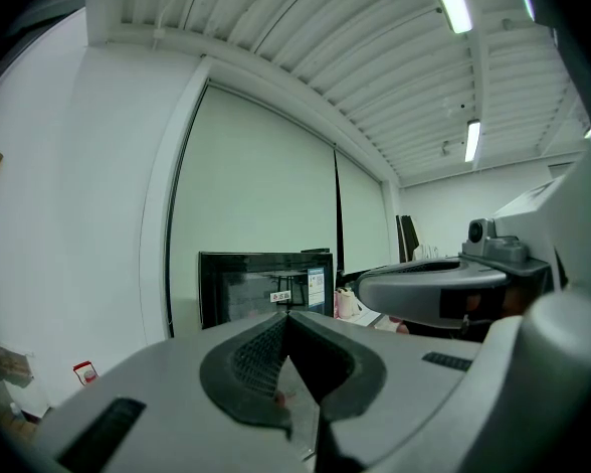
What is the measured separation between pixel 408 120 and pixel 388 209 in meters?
1.758

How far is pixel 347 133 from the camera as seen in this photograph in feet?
6.238

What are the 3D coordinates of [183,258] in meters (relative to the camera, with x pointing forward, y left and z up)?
(0.756, 0.654, -0.126)

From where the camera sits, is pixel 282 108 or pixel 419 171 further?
pixel 419 171

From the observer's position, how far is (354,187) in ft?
7.251

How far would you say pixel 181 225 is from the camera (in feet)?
2.515

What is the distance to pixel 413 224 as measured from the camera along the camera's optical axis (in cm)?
268.0

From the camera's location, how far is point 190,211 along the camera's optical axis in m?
0.810

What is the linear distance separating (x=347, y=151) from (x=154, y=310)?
2783 millimetres

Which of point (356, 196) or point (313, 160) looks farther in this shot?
point (356, 196)

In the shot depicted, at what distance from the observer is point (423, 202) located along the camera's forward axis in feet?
10.225

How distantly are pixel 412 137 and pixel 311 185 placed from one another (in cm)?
219.6

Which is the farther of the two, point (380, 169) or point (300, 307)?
point (380, 169)

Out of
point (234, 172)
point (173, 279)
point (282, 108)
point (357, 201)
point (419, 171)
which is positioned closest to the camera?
point (173, 279)

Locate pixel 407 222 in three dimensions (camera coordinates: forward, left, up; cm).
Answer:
(275.9, -230.7, 28.3)

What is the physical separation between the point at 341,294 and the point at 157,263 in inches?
60.07

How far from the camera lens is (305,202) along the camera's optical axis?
1.511 m

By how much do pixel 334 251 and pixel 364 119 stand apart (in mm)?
1939

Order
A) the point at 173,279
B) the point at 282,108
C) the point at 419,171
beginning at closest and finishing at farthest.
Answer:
the point at 173,279 → the point at 282,108 → the point at 419,171

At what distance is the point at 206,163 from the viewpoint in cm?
89.8

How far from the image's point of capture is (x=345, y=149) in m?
2.114

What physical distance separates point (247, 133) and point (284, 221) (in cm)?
85.1

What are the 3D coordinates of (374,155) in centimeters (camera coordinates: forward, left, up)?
(246.0, -146.1, 148.6)
